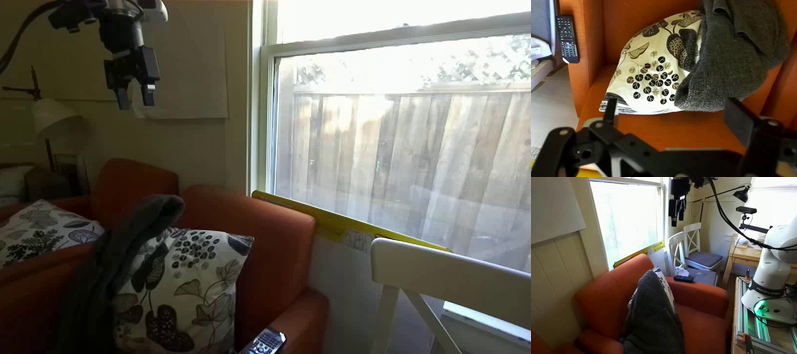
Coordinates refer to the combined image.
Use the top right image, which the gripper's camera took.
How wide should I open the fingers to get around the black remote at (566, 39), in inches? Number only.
2.2
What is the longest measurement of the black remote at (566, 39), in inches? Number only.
6.2
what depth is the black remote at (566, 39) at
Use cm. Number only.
64.5
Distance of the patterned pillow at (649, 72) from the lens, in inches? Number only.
22.2
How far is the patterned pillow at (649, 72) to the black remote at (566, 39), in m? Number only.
0.299
